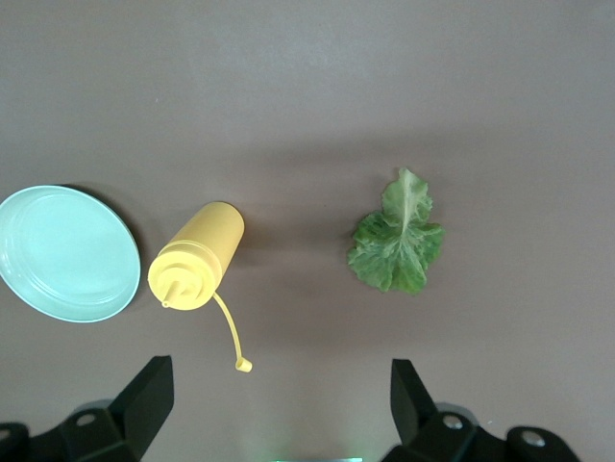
[request] Please tell me the depth of pixel x=417, y=316 as seen from the camera. Use centimetres.
[reply] Pixel x=417, y=316 has a depth from the camera of 53.8 centimetres.
[request] Please tell me the depth of pixel x=89, y=269 as seen from the camera. Use centimetres.
[reply] Pixel x=89, y=269 has a depth from the camera of 51.9 centimetres.
[request] Please tell me the depth of pixel x=579, y=170 as seen from the camera. Use centimetres.
[reply] Pixel x=579, y=170 has a depth from the camera of 45.7 centimetres.
[request] Please tell me the depth of pixel x=594, y=373 as seen from the camera. Use centimetres.
[reply] Pixel x=594, y=373 has a depth from the camera of 56.6 centimetres.
[request] Please tell me the depth of pixel x=211, y=294 as seen from the camera. Use centimetres.
[reply] Pixel x=211, y=294 has a depth from the camera of 34.9 centimetres.
[request] Please tell me the depth of pixel x=530, y=402 as seen from the camera. Use centimetres.
[reply] Pixel x=530, y=402 has a depth from the camera of 58.9 centimetres.
[request] pixel x=397, y=149 further than 110 centimetres from cam
(Y/N)
[reply] N
[request] Tell me how far it is between pixel x=594, y=373 and pixel x=211, y=294. Use centimetres.
[reply] The Euclidean distance from pixel x=594, y=373 to pixel x=211, y=294 measures 59.3 centimetres.
